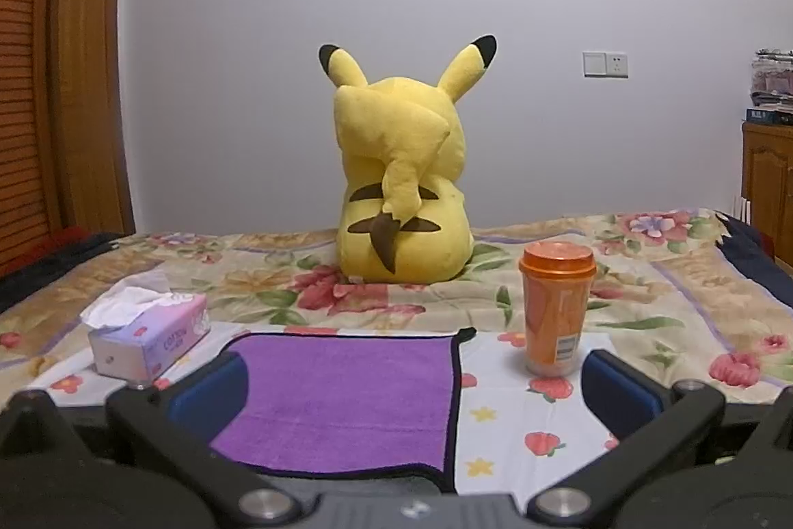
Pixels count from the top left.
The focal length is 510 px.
Prompt: In which direction, right or left, would the orange cup travel across the frame if it were brought toward the middle?
Response: Left

Prompt: Would it be wrong to say the orange cup is in the left half of the picture?
Response: Yes

